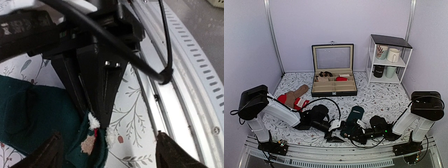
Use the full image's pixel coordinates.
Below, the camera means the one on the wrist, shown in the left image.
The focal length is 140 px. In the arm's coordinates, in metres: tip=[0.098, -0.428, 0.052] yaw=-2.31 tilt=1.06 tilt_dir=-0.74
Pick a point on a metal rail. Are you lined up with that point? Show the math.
Metal rail: at (181, 91)
Where the gripper would land if lowered straight down: (109, 144)
Error right in the picture: about 0.095 m
Error up in the picture: about 0.061 m
Picture right, in the arm's axes = (cos(yaw), sin(yaw)) = (cos(-2.31), sin(-2.31)) = (-0.674, -0.739)
Picture up, in the arm's axes = (-sin(yaw), cos(yaw)) = (0.739, -0.674)
Move = error right * picture right + error up * picture up = 0.095 * (-0.674, -0.739) + 0.061 * (0.739, -0.674) = (-0.019, -0.111) m
Goal = tip + move = (0.098, -0.428) + (-0.019, -0.111) = (0.079, -0.539) m
Distance to move = sqrt((-0.019)^2 + (-0.111)^2) = 0.113 m
Lined up (within 0.02 m)? 0.113 >= 0.02, so no
